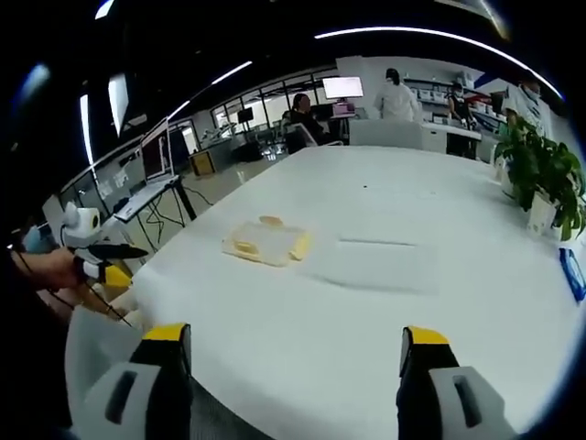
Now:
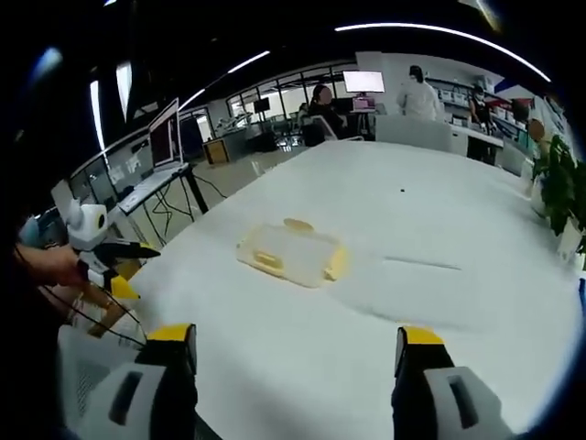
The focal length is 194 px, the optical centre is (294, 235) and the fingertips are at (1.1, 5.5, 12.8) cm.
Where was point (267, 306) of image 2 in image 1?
[245, 283]
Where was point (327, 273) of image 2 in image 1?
[292, 255]
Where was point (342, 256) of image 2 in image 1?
[306, 241]
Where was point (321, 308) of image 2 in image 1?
[288, 281]
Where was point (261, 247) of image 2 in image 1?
[241, 239]
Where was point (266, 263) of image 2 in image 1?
[245, 250]
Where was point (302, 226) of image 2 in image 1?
[274, 222]
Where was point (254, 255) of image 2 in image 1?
[235, 245]
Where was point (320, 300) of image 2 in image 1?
[287, 275]
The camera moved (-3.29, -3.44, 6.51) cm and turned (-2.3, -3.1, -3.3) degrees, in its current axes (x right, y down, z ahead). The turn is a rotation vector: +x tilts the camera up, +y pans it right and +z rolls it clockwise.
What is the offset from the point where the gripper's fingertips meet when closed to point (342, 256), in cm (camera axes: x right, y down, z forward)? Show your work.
Same point in image 1: (306, 241)
Lens distortion: small
Without the rotation = (306, 241) rotated by (2.3, 3.1, 3.3) degrees = (316, 234)
Shift in x = 316 − 342 = -26 px
Pixels from centre = 316 − 294 = 22 px
Depth = (focal length × move right − pixels from centre × move ahead) ÷ shift = (194 × (-3.29) − 22 × 6.51) ÷ (-26) = (-638.26 − 143.22) ÷ (-26) = -781.48 ÷ (-26) = 30.1 cm
Right of the camera ≈ 7.6 cm
Down from the camera ≈ 3.4 cm
From the fingertips = (right, down, depth) − fingertips = (7.6, 3.4, 30.1) − (1.1, 5.5, 12.8) = (6.5, -2.1, 17.3) cm
Between the fingers? no
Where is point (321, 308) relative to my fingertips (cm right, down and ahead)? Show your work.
Same point in image 1: (288, 281)
Lens distortion: too large to triangulate
Depth ≈ 24.0 cm
Right of the camera ≈ 3.6 cm
Down from the camera ≈ 9.6 cm
From the fingertips = (right, down, depth) − fingertips = (3.6, 9.6, 24.0) − (1.1, 5.5, 12.8) = (2.5, 4.1, 11.2) cm
Between the fingers? no
